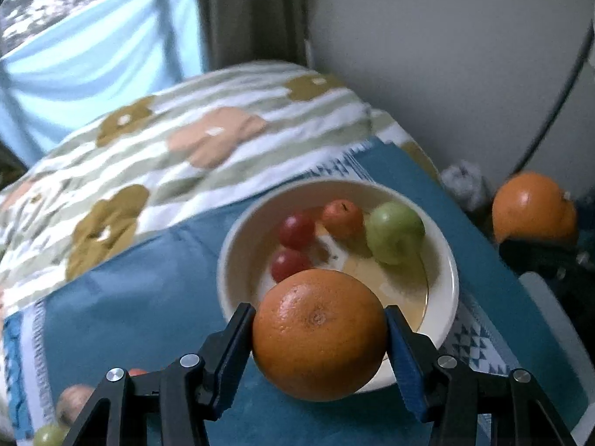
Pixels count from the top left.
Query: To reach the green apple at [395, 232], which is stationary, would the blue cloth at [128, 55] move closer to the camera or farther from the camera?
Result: Closer.
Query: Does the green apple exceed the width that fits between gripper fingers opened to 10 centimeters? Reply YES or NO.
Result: NO.
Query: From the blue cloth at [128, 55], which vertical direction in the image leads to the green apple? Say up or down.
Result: Down.
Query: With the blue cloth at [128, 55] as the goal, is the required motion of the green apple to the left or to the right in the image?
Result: Left.
